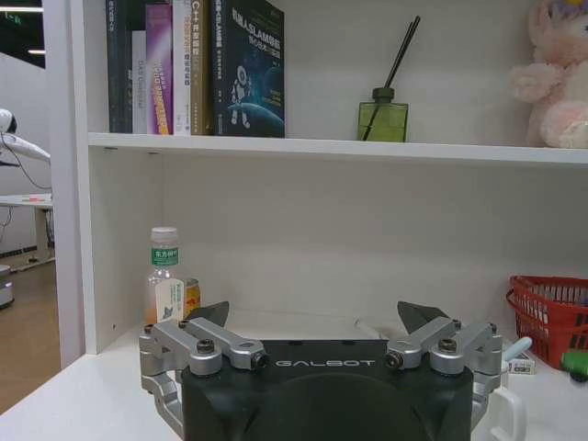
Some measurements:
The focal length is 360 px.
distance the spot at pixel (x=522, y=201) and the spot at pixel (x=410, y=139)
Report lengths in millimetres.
251 millimetres
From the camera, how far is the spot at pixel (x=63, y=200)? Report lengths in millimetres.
806 millimetres
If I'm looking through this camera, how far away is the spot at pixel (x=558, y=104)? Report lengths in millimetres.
545 millimetres
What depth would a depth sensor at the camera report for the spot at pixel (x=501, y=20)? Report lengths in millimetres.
664 millimetres
